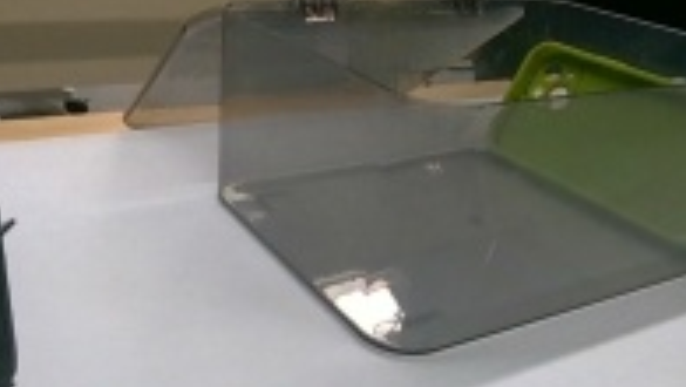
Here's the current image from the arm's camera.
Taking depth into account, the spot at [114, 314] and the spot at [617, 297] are 21.4 centimeters apart.
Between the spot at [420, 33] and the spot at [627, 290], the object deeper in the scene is the spot at [420, 33].
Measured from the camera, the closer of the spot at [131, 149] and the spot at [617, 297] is the spot at [617, 297].
